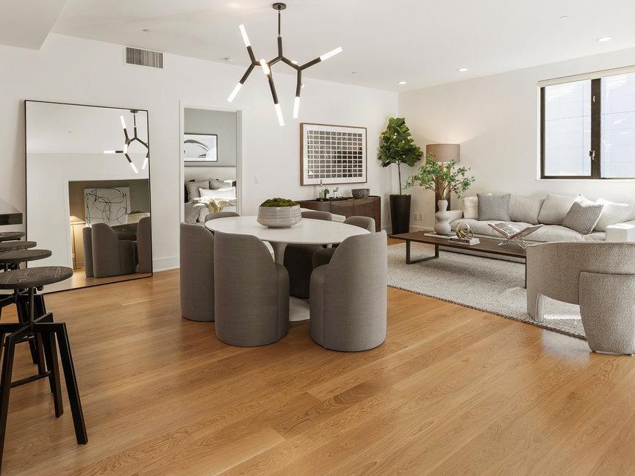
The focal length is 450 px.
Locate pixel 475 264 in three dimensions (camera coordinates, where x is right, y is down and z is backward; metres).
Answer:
(1.86, 0.31, -5.37)

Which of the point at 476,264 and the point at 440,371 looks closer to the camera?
the point at 440,371

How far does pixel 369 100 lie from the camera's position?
24.4 ft

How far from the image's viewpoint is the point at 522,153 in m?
6.33

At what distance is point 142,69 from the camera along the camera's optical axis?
194 inches

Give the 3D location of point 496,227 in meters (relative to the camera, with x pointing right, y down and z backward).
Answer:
(1.86, -0.12, -4.71)

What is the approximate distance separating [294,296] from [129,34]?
10.0ft

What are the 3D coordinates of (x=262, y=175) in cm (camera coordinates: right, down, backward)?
(-77, -86, -615)

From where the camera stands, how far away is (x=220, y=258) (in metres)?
2.93

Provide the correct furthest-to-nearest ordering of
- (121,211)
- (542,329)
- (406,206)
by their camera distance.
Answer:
(406,206), (121,211), (542,329)

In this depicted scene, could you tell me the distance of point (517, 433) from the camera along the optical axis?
2.00 m

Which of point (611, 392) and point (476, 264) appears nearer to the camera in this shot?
point (611, 392)

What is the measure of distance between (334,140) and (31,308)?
561 centimetres

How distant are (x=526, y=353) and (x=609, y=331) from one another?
0.49 metres

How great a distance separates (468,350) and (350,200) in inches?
165

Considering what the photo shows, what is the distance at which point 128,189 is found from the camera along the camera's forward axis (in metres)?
4.87

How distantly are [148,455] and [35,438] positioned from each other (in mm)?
537

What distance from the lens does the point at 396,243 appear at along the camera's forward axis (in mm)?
7025

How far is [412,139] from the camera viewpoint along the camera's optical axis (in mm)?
7428

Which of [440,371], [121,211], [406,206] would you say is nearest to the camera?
[440,371]

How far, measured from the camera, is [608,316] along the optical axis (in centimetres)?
275

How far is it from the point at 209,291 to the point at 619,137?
17.3 ft

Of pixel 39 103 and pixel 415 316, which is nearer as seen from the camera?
pixel 415 316
